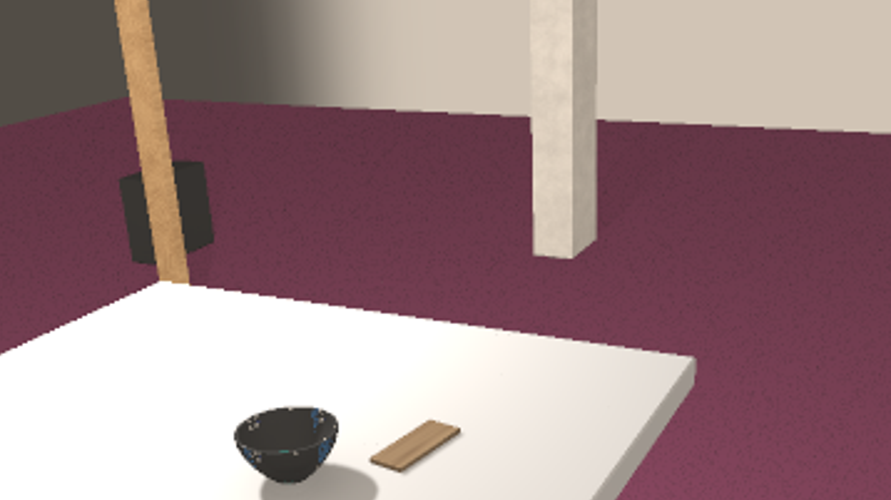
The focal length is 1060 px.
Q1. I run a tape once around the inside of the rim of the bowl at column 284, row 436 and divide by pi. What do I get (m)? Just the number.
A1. 0.07

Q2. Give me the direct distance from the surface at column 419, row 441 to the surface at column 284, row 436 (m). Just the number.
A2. 0.11

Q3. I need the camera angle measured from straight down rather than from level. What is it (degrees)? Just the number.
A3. 73

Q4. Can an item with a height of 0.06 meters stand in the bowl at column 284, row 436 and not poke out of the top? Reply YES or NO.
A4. NO.

